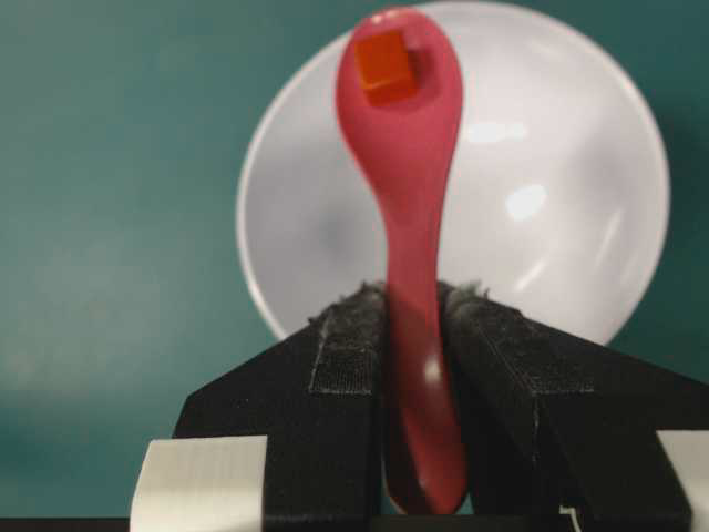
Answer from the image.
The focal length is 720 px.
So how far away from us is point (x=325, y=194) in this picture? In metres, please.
0.299 m
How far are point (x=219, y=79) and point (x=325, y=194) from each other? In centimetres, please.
10.8 cm
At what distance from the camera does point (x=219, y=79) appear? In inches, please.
14.4 in
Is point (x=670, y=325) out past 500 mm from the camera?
No
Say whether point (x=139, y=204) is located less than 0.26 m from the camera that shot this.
No
